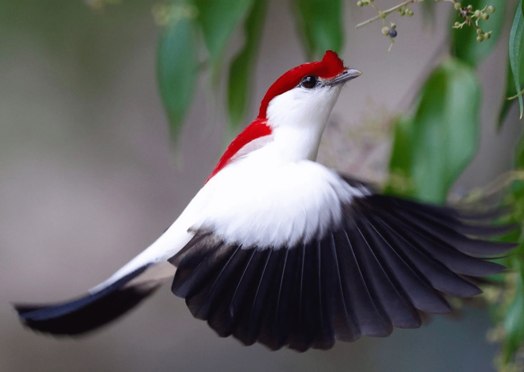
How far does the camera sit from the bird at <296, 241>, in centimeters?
35.9 cm

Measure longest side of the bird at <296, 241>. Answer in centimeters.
17.0 cm

